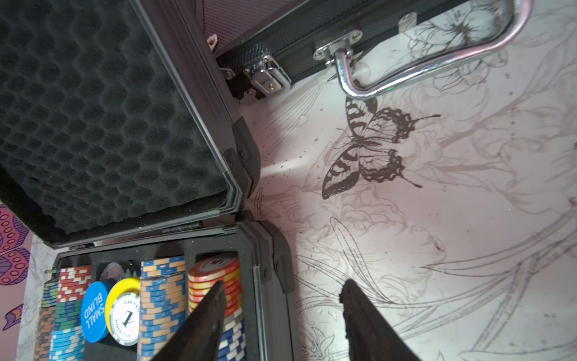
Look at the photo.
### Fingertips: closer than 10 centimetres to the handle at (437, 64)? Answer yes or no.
No

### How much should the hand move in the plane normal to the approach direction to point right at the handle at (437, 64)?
Right: 9.8 centimetres and up: 9.0 centimetres

